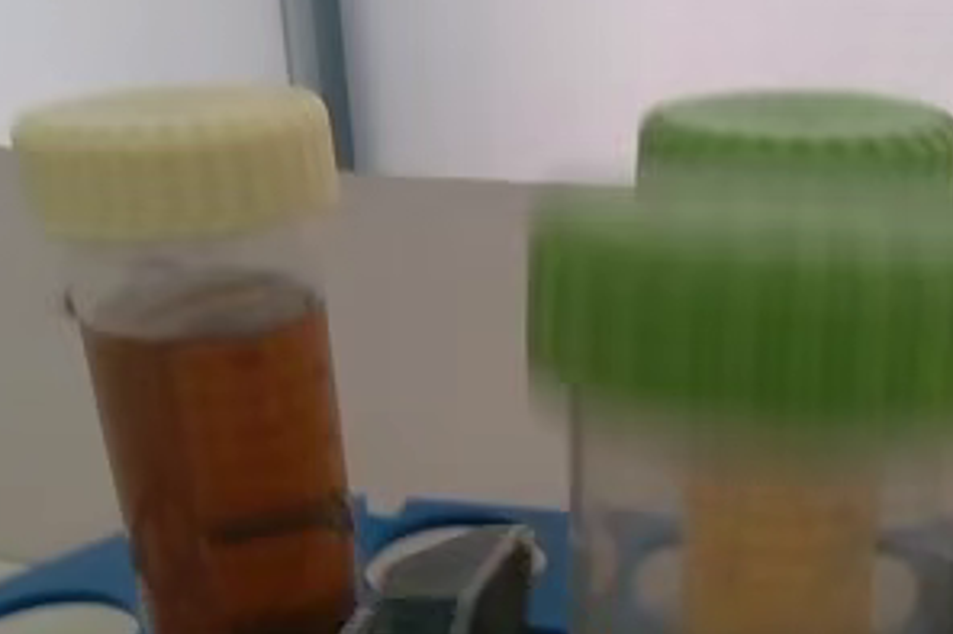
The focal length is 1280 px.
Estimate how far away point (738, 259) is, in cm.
6.7
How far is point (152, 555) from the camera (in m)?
0.15
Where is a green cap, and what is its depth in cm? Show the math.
Position in the image: (832, 320)
Edge pixels: (786, 425), (794, 206)
Size in pixels = sqrt((794 - 786)**2 + (425 - 206)**2) = 219 px
Physical size ~ 1.2 cm
Distance = focal length * physical size / size in pixels = 1280 * 1.2 / 219 = 7.0 cm
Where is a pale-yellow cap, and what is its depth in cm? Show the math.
Position in the image: (165, 162)
Edge pixels: (23, 176), (331, 148)
Size in pixels = sqrt((331 - 23)**2 + (176 - 148)**2) = 309 px
Physical size ~ 3.2 cm
Distance = focal length * physical size / size in pixels = 1280 * 3.2 / 309 = 13.3 cm
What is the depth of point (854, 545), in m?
0.07
